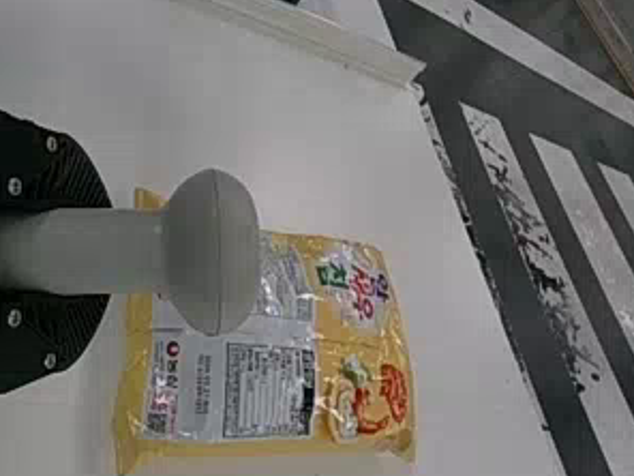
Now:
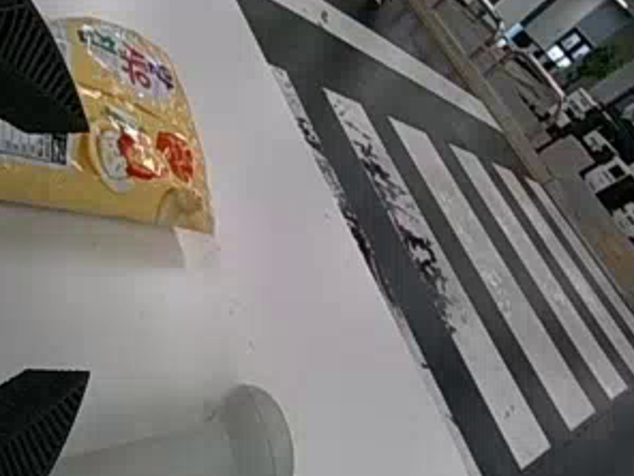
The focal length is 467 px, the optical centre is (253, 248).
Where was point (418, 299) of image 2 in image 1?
[545, 350]
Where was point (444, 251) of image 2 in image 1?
[579, 294]
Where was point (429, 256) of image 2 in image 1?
[561, 299]
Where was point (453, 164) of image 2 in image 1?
[600, 187]
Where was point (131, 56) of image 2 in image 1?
[358, 281]
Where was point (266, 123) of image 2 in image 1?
[448, 270]
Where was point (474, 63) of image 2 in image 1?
out of view
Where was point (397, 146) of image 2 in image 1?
[536, 169]
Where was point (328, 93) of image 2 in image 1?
[465, 108]
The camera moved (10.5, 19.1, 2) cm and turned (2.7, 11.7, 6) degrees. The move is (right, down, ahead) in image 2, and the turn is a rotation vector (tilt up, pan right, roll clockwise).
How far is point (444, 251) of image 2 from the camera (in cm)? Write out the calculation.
Same point in image 1: (579, 294)
Lens distortion: small
Corrected for the turn = (579, 294) rotated by (-2.7, -11.7, -6) degrees = (458, 284)
Parallax in y = 284 - 251 = 33 px
Pixels from centre = 284 - 248 = 36 px
Depth = (focal length * move down - pixels from centre * move ahead) / parallax = (467 * 19.1 - 36 * 2) / 33 = (8919.7 - 72) / 33 = 8847.7 / 33 = 268.1 cm
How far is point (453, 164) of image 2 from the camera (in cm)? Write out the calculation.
Same point in image 1: (600, 187)
Lens distortion: small
Corrected for the turn = (600, 187) rotated by (-2.7, -11.7, -6) degrees = (463, 188)
Parallax in y = 188 - 164 = 24 px
Pixels from centre = 188 - 248 = -60 px
Depth = (focal length * move down - pixels from centre * move ahead) / parallax = (467 * 19.1 - (-60) * 2) / 24 = (8919.7 - (-120)) / 24 = 9039.7 / 24 = 376.7 cm
